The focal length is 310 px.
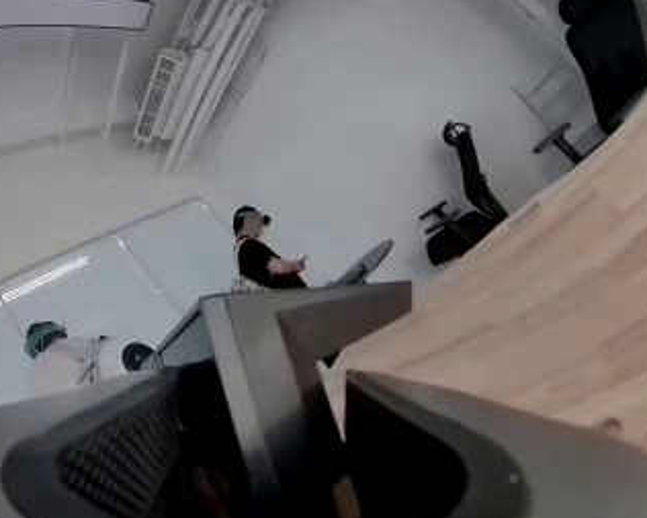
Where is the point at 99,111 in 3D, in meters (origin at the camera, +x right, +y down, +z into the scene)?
(-2.139, -1.428, 2.291)

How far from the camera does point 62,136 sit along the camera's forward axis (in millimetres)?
2108

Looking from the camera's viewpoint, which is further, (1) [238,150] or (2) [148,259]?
(1) [238,150]

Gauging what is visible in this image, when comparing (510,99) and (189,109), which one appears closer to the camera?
(510,99)

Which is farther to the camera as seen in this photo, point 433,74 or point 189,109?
point 189,109

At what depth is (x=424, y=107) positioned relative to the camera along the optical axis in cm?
221.4

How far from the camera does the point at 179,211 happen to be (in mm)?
2871

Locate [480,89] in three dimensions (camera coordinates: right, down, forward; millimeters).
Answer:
(1178, -1174, 2007)

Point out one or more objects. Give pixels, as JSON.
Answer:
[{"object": "telephone", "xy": [279, 414]}]

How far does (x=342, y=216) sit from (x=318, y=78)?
4.033ft

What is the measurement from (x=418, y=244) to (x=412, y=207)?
0.318 meters

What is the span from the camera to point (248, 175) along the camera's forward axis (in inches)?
120.49

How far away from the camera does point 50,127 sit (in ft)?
6.466

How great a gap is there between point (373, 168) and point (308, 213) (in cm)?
76.3

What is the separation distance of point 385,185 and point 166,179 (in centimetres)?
222.6

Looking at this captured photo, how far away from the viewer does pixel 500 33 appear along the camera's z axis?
177.1cm

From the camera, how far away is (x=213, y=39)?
204.5 cm

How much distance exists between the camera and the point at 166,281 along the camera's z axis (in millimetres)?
2447
